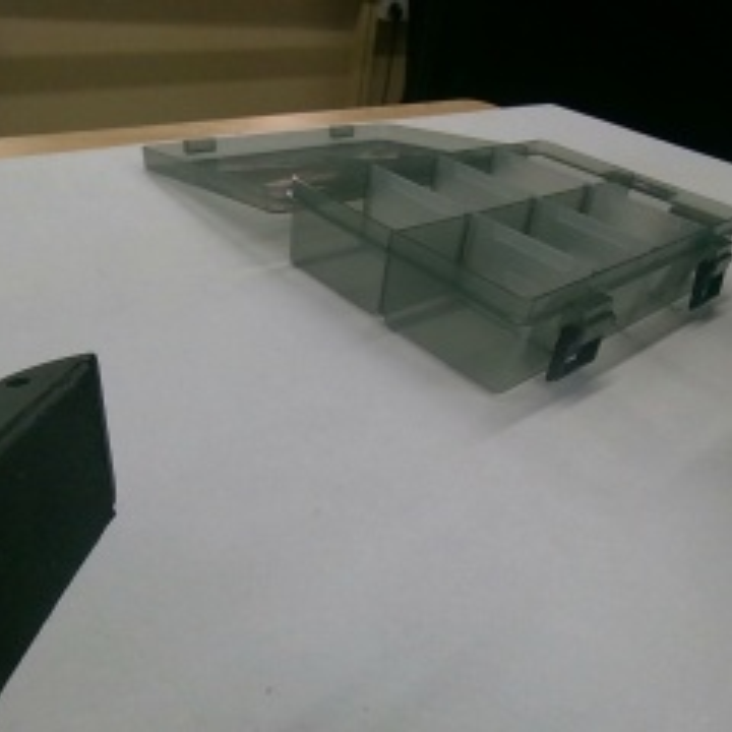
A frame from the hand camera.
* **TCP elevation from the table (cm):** 7.7
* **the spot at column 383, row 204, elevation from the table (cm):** 2.7
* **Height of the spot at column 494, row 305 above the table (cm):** 3.7
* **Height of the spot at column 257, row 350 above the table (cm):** 0.0
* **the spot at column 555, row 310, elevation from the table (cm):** 3.5
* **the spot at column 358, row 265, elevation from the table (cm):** 2.0
